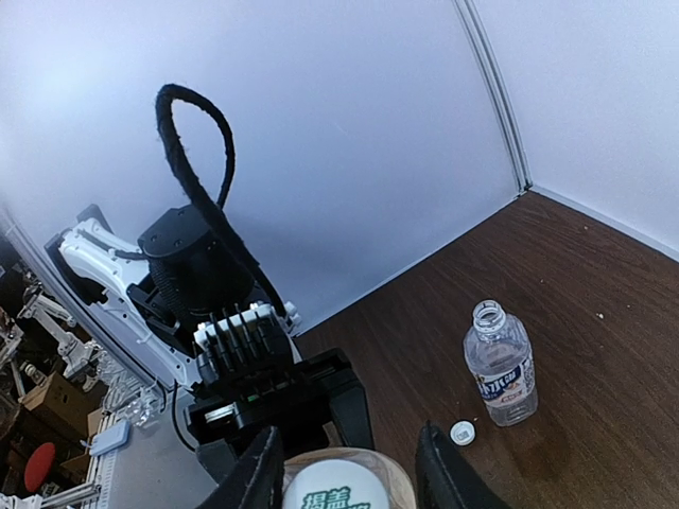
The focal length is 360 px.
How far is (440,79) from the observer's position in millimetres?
656

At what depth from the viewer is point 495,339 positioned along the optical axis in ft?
1.01

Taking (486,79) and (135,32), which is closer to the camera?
(135,32)

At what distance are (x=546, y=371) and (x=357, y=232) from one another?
1.473ft

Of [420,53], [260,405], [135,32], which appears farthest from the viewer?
[420,53]

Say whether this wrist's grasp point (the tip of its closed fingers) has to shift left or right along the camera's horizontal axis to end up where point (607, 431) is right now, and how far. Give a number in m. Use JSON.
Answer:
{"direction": "right", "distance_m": 0.304}

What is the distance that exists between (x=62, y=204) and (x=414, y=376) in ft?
2.28

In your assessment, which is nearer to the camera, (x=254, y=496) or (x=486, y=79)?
(x=254, y=496)

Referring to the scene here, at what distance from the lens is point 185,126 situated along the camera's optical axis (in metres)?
0.56

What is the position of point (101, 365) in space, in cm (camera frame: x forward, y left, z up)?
(92.1, 77.0, -35.7)

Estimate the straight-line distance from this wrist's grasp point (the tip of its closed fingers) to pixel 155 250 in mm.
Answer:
178

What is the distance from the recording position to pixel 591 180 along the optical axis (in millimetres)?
570

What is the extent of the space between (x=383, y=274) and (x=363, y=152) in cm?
27.1

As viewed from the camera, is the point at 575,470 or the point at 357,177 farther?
the point at 357,177

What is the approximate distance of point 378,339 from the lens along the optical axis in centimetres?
61.7

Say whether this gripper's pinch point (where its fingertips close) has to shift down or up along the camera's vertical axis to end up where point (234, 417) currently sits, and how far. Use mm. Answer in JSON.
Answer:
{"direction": "down", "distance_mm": 34}

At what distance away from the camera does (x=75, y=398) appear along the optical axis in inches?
84.98

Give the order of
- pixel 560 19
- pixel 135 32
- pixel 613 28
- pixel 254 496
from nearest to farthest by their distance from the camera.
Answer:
pixel 254 496 < pixel 613 28 < pixel 560 19 < pixel 135 32

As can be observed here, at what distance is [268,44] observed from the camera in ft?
1.78

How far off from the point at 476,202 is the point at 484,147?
12.7 cm

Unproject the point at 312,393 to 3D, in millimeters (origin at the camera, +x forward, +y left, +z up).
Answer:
(177, 17, -74)

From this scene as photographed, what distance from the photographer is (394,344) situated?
593 mm

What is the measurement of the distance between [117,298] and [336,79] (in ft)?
1.68

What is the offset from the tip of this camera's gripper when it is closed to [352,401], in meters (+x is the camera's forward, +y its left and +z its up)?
(0.084, -0.002, -0.023)

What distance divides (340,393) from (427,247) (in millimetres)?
652

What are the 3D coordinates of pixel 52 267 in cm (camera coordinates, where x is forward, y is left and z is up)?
(56.3, 59.3, -3.2)

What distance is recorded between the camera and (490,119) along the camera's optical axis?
72.3cm
